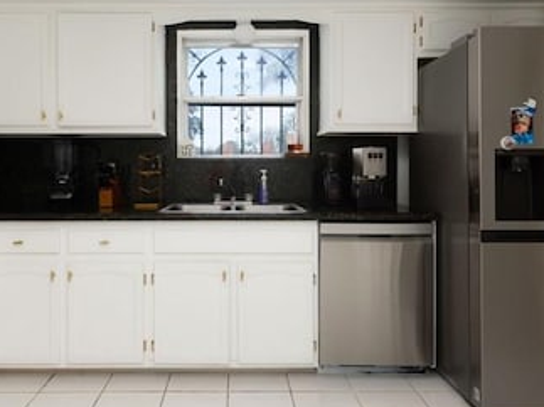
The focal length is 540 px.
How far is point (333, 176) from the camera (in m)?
3.35
